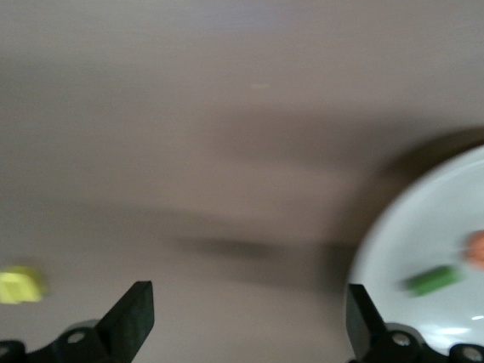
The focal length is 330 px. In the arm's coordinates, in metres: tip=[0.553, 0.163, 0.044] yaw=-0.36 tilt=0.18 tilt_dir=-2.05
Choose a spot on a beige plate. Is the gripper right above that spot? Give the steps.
Beige plate: pixel (408, 222)
Where the gripper would land: (258, 242)
Gap right in the image: about 0.090 m
Gap up in the image: about 0.019 m
Image right, in the arm's axes = (cos(yaw), sin(yaw)) = (cos(-0.36), sin(-0.36)) = (0.936, -0.352)
Image up, in the arm's axes = (-sin(yaw), cos(yaw)) = (0.352, 0.936)
Move = gap right * image right + gap up * image up = 0.090 * (0.936, -0.352) + 0.019 * (0.352, 0.936) = (0.091, -0.014) m
Goal = tip + move = (0.553, 0.163) + (0.091, -0.014) = (0.644, 0.149) m
Distance to move = sqrt(0.091^2 + (-0.014)^2) = 0.092 m
Lined up (within 0.02 m)? 0.092 >= 0.02, so no
